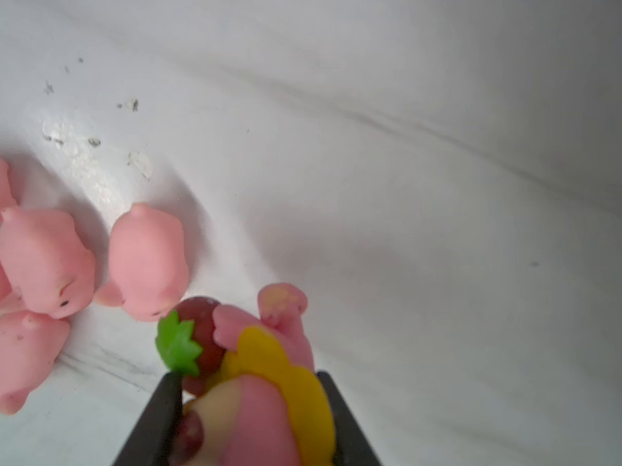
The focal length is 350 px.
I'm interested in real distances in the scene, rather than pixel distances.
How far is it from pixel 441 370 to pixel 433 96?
110 millimetres

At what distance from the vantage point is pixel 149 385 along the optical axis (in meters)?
0.161

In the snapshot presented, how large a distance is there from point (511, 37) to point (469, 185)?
0.179 feet

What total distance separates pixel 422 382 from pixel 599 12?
15.3 cm

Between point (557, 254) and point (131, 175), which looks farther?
point (557, 254)

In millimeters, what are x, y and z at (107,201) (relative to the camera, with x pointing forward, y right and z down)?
(140, -92, -13)

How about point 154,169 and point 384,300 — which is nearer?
point 154,169

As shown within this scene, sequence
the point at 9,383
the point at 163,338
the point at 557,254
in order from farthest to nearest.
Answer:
the point at 557,254 > the point at 9,383 > the point at 163,338

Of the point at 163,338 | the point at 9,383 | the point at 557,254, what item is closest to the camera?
the point at 163,338

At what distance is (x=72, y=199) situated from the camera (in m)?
0.138

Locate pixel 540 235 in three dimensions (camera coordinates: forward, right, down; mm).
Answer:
(162, 90, 0)

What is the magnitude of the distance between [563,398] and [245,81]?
186mm

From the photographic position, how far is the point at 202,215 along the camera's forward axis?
5.74 inches

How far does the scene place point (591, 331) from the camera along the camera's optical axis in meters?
0.173

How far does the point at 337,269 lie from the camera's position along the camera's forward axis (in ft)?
0.514

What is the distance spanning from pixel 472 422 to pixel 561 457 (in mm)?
40

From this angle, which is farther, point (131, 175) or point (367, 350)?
point (367, 350)

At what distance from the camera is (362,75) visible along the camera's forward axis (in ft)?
0.461

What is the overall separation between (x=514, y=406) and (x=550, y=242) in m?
0.069

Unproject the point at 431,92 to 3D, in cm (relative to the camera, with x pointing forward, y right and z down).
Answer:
(14.5, 4.6, -5.3)

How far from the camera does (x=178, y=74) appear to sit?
13.2cm

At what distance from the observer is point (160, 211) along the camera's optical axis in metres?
0.130

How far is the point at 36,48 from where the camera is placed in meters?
0.123
